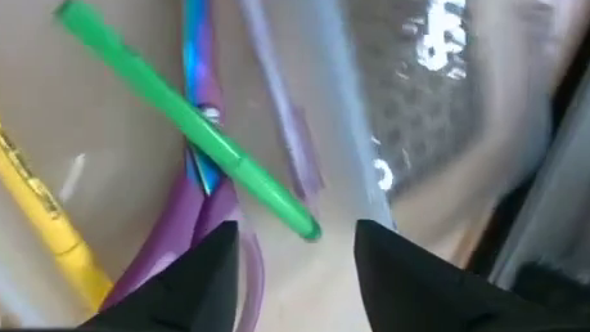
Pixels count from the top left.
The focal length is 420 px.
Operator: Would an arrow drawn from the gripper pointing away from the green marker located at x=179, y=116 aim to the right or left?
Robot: Right.
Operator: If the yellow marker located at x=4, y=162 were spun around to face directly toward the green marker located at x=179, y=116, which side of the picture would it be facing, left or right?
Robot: Right.
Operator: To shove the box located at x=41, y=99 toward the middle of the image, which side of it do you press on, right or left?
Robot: Left.
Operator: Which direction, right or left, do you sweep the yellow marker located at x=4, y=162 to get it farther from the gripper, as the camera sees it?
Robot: Left.
